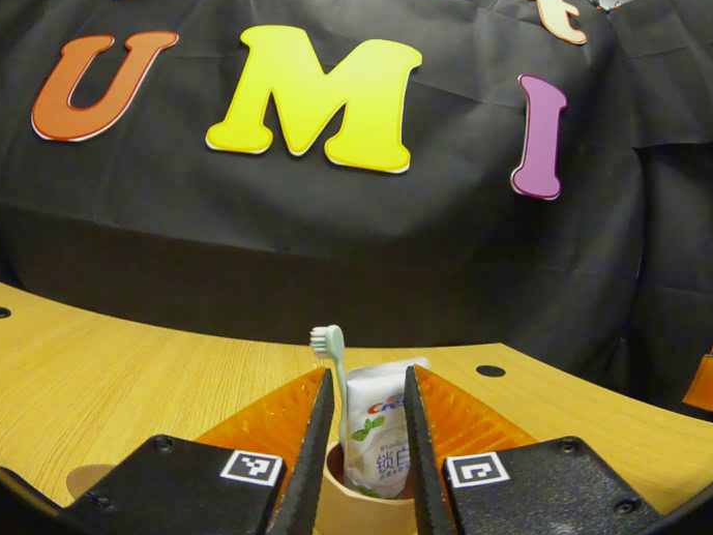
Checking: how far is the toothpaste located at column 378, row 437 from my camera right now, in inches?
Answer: Roughly 5.5 in.
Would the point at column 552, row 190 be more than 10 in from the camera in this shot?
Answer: yes
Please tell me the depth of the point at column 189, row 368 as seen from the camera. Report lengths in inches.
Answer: Its depth is about 13.7 in.
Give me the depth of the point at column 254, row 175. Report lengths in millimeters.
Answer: The point at column 254, row 175 sits about 468 mm away.
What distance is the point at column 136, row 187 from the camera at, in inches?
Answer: Its depth is about 16.4 in.
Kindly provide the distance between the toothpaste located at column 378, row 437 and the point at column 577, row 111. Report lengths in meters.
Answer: Approximately 0.838 m.
